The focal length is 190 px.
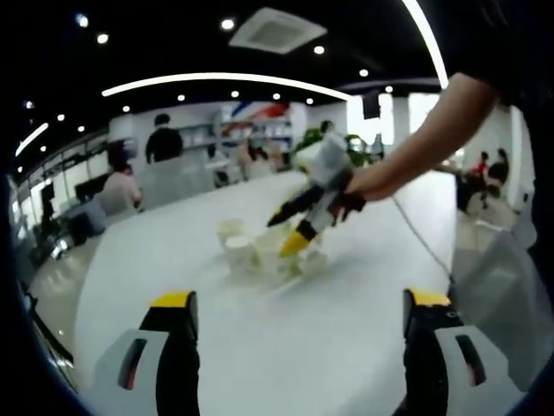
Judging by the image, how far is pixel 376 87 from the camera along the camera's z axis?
3650 millimetres

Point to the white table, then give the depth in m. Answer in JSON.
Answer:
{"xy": [259, 348], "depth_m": 0.209}

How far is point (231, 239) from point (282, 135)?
18.845ft

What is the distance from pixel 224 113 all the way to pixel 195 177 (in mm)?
4390

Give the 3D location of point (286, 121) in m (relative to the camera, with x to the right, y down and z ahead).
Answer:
(0.263, -2.789, 5.593)

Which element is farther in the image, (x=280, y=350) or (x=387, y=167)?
(x=387, y=167)

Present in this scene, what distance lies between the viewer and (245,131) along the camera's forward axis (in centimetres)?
502.1

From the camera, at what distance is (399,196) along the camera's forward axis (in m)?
0.742

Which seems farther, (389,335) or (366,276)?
(366,276)

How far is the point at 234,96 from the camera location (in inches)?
181.46

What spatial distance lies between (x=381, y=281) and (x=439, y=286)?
0.417ft

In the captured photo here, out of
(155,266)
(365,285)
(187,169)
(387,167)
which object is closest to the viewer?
(387,167)

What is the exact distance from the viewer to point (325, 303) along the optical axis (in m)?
0.277

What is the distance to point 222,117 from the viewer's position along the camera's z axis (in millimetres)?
4610

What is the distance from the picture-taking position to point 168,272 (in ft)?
1.273

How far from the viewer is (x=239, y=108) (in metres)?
4.794

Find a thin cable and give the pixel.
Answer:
(417, 234)

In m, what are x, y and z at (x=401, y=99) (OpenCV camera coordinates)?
(3.417, -3.160, 3.803)

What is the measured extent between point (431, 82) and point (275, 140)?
4723 millimetres
